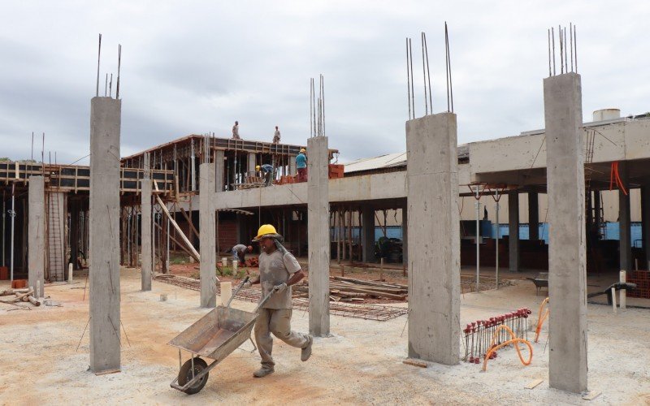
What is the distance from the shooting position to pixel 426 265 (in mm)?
7027

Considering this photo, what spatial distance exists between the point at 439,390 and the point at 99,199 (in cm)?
499

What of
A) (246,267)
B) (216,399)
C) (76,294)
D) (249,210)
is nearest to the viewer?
(216,399)

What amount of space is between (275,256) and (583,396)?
157 inches

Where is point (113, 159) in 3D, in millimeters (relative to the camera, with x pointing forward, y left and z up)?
(6848, 2882, 592)

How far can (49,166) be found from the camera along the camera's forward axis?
19859mm

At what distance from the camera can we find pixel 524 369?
6727 mm

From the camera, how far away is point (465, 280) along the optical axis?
18922 mm

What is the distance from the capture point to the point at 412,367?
22.3 feet

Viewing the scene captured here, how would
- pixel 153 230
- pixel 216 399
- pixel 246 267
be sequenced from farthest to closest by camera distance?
pixel 246 267 → pixel 153 230 → pixel 216 399

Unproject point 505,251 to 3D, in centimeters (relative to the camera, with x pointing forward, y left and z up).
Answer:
(2517, -905, -242)

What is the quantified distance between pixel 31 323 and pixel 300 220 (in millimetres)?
24701

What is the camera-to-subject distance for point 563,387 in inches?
225

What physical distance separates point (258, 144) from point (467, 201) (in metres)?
15.4

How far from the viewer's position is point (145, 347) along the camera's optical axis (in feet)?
27.1

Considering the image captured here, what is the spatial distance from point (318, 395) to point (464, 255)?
2054 cm

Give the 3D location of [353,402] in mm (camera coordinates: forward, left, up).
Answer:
(5508, -307, -2185)

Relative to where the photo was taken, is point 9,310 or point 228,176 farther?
point 228,176

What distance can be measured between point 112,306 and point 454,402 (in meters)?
4.53

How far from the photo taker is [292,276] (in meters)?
6.65

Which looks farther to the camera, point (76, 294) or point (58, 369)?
point (76, 294)

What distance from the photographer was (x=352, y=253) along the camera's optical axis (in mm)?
29188

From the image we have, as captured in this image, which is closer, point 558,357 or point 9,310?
point 558,357
